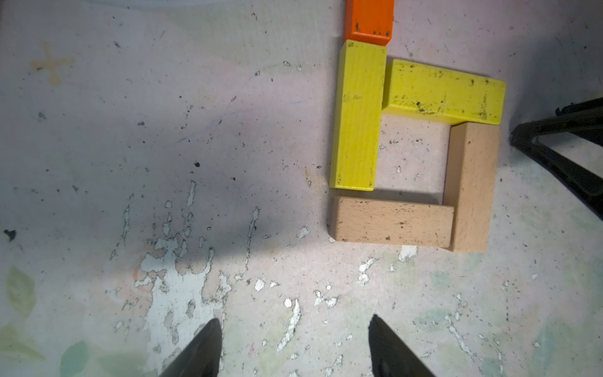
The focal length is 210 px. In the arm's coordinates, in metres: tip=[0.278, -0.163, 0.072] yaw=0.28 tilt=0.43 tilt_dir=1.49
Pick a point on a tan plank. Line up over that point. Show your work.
Tan plank: at (365, 220)
Where the gripper would land: (282, 268)
Gap right in the picture ≈ 0.057 m
Gap up in the picture ≈ 0.034 m
Picture right, in the arm's axes = (cos(yaw), sin(yaw)) = (cos(0.28), sin(0.28)) = (0.961, 0.276)
Picture up, in the arm's axes = (-sin(yaw), cos(yaw)) = (-0.276, 0.961)
Move = gap right * picture right + gap up * picture up = 0.057 * (0.961, 0.276) + 0.034 * (-0.276, 0.961) = (0.045, 0.048) m
Target = tip + move = (0.278, -0.163) + (0.045, 0.048) = (0.323, -0.115) m
Distance to move = sqrt(0.045^2 + 0.048^2) = 0.066 m
Already lined up (within 0.02 m)? 0.066 >= 0.02, so no
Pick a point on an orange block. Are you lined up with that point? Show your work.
Orange block: at (369, 14)
Where the gripper would land: (282, 268)
Gap right in the picture ≈ 0.055 m
Gap up in the picture ≈ 0.158 m
Picture right, in the arm's axes = (cos(yaw), sin(yaw)) = (cos(0.28), sin(0.28)) = (0.961, 0.276)
Picture up, in the arm's axes = (-sin(yaw), cos(yaw)) = (-0.276, 0.961)
Move = gap right * picture right + gap up * picture up = 0.055 * (0.961, 0.276) + 0.158 * (-0.276, 0.961) = (0.009, 0.167) m
Target = tip + move = (0.278, -0.163) + (0.009, 0.167) = (0.287, 0.004) m
Distance to move = sqrt(0.009^2 + 0.167^2) = 0.167 m
Lined up (within 0.02 m)? 0.167 >= 0.02, so no
